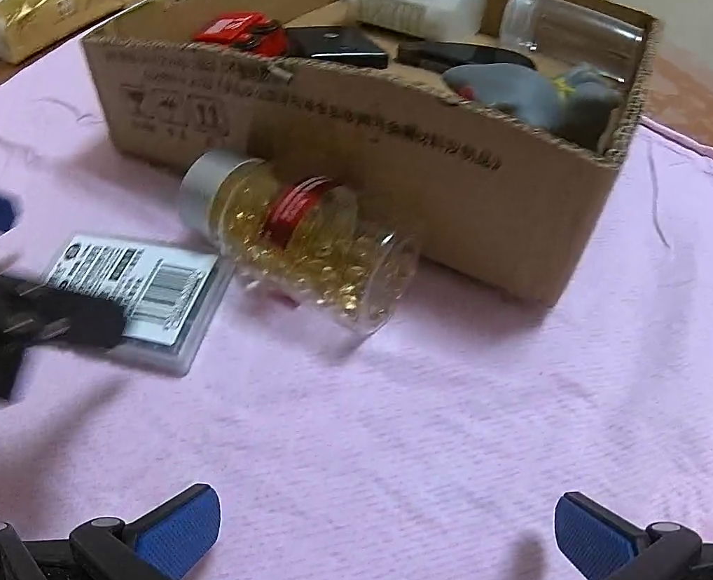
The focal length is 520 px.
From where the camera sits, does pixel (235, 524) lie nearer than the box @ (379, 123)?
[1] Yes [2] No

[1] Yes

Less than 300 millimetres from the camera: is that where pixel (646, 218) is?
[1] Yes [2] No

[1] Yes

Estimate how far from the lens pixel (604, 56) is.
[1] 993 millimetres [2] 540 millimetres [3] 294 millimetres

[3] 294 millimetres

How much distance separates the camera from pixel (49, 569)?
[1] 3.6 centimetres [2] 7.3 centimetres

[2] 7.3 centimetres

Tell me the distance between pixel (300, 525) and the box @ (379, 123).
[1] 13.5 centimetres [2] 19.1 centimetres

[1] 13.5 centimetres

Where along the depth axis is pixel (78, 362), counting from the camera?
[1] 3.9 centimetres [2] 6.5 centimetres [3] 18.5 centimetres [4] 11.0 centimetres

[3] 18.5 centimetres

